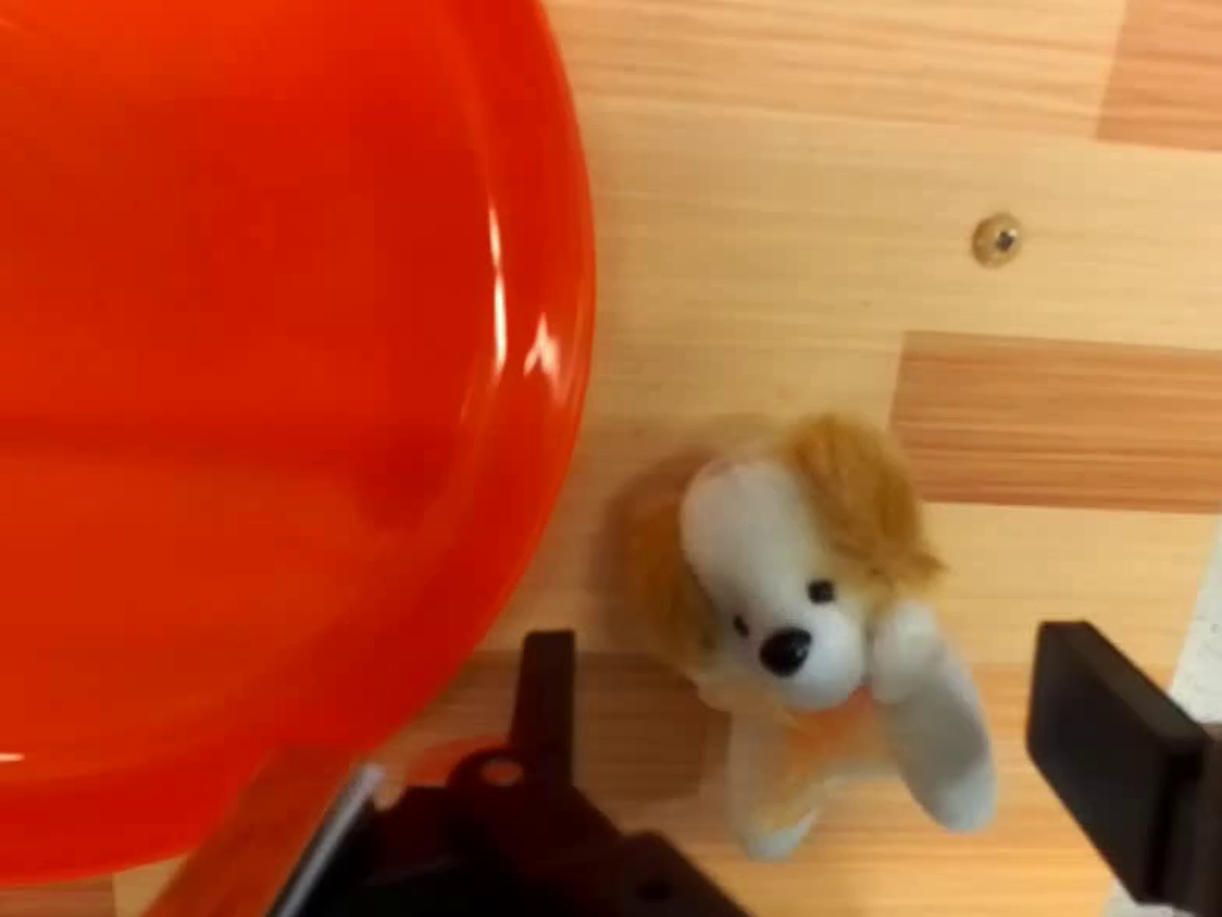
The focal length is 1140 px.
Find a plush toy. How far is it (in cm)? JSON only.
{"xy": [770, 579], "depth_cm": 17.5}
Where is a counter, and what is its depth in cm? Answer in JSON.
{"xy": [750, 203], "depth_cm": 16.9}
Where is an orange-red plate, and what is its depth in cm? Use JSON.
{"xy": [94, 390], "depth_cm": 16.9}
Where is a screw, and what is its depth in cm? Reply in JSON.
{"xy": [998, 239], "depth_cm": 17.5}
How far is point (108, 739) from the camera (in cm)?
18.5
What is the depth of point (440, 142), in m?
0.16
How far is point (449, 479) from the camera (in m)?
0.18
